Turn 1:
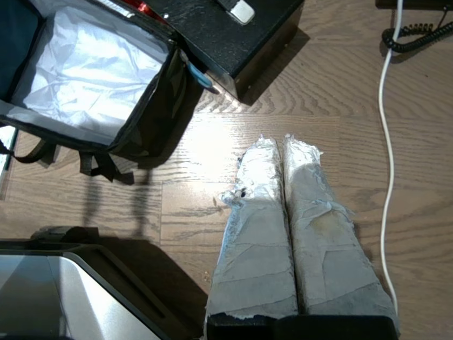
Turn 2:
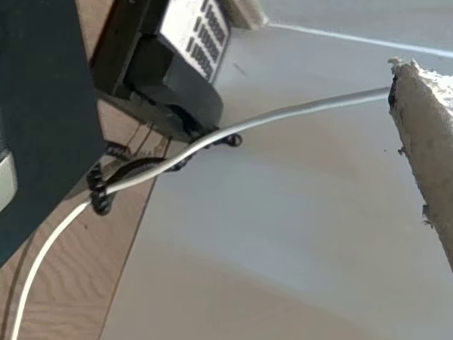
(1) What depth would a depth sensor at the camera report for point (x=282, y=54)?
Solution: From the viewpoint of this photo, point (x=282, y=54) is 68.0 centimeters away.
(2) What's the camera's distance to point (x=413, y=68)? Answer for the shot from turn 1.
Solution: Point (x=413, y=68) has a depth from the camera of 63.2 centimeters.
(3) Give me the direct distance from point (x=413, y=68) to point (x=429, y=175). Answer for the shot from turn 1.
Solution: The vector from point (x=413, y=68) to point (x=429, y=175) has a length of 20.3 centimeters.
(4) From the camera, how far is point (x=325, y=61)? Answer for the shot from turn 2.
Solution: Point (x=325, y=61) has a depth from the camera of 66.1 centimeters.
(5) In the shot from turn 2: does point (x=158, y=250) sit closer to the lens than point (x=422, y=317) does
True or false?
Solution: False.
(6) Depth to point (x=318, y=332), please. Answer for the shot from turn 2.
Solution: By my estimate, point (x=318, y=332) is 61.1 centimeters from the camera.
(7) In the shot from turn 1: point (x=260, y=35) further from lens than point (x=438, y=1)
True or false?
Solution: False.
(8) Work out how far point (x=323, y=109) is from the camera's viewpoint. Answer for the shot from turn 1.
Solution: Point (x=323, y=109) sits 64.6 centimeters from the camera.
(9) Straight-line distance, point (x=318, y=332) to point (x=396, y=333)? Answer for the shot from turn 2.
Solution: A string stretched from point (x=318, y=332) to point (x=396, y=333) would measure 7.4 centimeters.
